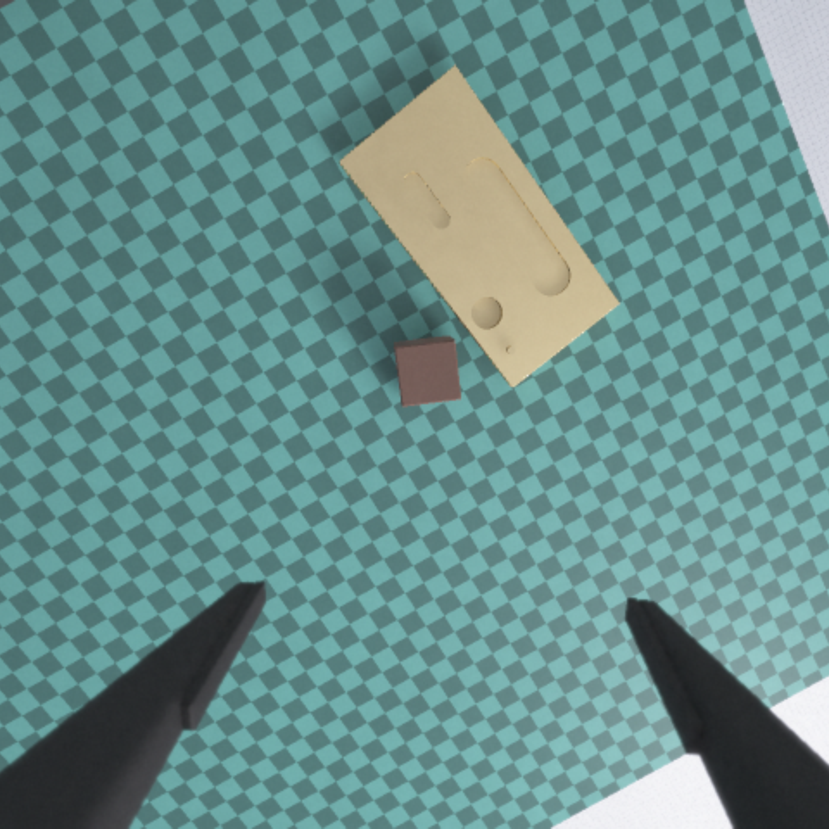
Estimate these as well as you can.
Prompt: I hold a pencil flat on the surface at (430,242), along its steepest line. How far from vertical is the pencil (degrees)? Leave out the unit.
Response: 90

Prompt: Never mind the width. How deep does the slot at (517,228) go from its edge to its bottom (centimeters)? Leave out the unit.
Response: 0.3

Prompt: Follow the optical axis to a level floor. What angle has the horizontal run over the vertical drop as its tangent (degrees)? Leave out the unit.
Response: 12

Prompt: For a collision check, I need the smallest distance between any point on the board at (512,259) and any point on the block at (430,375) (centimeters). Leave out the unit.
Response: 1.1

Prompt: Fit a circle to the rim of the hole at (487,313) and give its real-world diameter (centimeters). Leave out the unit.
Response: 2.0

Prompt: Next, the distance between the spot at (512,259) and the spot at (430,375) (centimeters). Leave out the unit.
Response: 8.9

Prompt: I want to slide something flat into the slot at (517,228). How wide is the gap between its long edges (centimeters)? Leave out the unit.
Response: 2.5

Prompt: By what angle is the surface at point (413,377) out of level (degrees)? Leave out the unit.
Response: 0

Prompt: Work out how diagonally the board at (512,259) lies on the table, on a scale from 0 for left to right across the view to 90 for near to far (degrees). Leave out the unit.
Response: 51

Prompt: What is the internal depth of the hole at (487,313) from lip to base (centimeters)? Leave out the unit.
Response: 0.8

